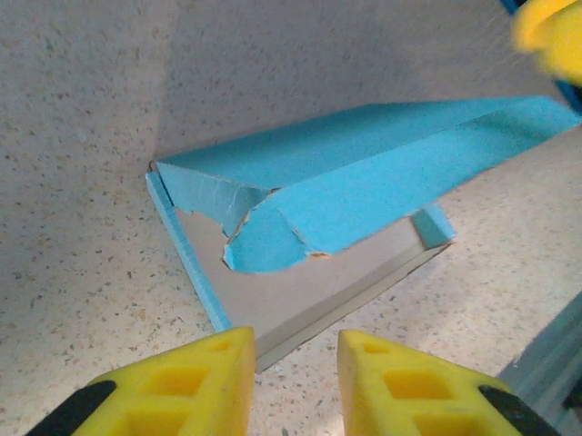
In this image, the depth of the lid @ (382, 150) is roughly one hundred thirty-eight millimetres.
The 3D distance between pixel (116, 211) and the lid @ (382, 150) comes to one hundred sixty-five millimetres.
Depth-wise, of pixel (518, 84) and pixel (176, 118), the nearer is pixel (176, 118).
Taking depth into account, pixel (518, 84) and pixel (176, 118) are four hundred eighty-two millimetres apart.
For pixel (161, 373) versus pixel (116, 211), the deeper object is pixel (116, 211).
